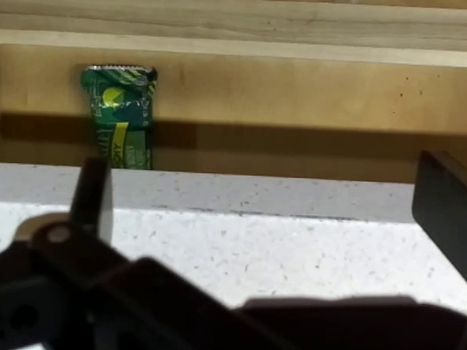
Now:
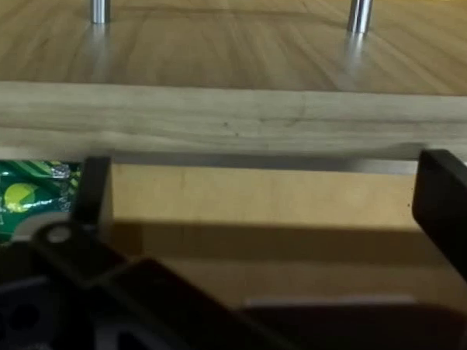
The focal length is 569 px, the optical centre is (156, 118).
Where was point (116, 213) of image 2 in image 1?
[178, 115]
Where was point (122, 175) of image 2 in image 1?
[183, 84]
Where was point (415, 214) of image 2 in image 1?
on the gripper
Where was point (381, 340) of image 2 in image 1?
on the gripper
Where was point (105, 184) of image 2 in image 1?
on the gripper
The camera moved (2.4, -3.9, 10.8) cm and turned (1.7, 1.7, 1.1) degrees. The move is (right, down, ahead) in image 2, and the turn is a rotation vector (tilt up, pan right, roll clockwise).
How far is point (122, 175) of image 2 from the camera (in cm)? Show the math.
In image 1: (183, 84)
Lens distortion: small
Without the rotation = (183, 84) rotated by (-1.7, -1.7, -1.1) degrees = (166, 101)
Shift in y = 101 − 175 = -74 px
Pixels from centre = 101 − 118 = -17 px
Depth = (focal length × move down − pixels from centre × move ahead) / shift = (569 × (-3.9) − (-17) × 10.8) / (-74) = (-2219.1 − (-183.6)) / (-74) = -2035.5 / (-74) = 27.5 cm
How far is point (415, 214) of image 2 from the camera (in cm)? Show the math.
In image 1: it moves with the camera, so can't triangulate
Depth ≈ 16.2 cm
